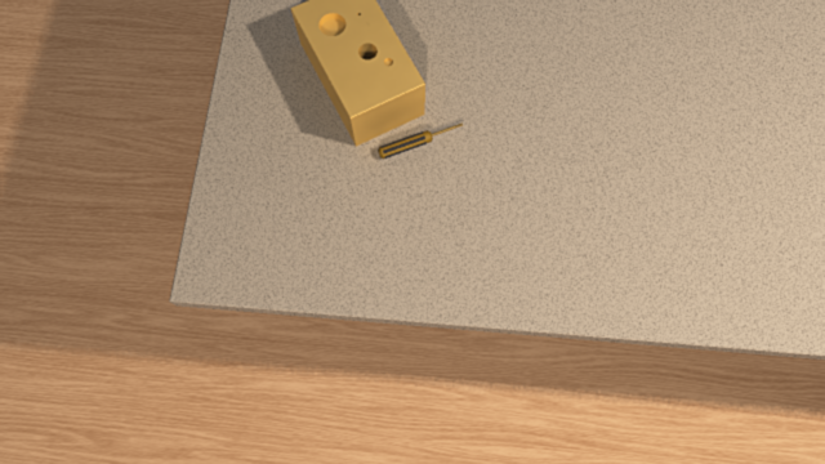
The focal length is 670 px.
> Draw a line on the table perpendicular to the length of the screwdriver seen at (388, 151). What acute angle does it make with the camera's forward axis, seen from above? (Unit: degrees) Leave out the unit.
21
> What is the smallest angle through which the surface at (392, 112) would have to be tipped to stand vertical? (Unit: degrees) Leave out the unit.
0
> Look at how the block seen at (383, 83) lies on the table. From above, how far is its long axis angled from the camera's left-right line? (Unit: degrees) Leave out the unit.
63
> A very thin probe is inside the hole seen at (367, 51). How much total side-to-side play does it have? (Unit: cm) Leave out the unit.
2.4
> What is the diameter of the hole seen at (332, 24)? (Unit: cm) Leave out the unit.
3.4
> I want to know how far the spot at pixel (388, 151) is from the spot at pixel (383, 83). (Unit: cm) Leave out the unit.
8.8
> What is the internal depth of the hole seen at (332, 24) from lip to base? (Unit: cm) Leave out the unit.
1.2
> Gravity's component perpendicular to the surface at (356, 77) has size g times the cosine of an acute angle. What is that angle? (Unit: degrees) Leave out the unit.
0
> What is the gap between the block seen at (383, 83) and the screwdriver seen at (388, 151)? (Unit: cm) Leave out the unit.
1.9
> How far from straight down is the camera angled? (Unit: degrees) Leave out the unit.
18
